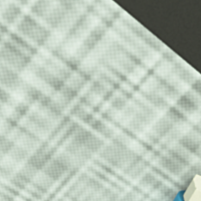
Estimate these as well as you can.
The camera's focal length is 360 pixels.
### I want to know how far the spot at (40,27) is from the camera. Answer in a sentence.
The range from the camera to the spot at (40,27) is 16.4 cm.

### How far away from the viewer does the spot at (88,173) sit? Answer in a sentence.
Looking through the camera, the spot at (88,173) is about 19.3 cm away.

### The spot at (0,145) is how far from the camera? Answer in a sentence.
From the lens, the spot at (0,145) is about 19.0 cm away.

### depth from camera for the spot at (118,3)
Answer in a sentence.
In this image, the depth of the spot at (118,3) is roughly 15.8 cm.

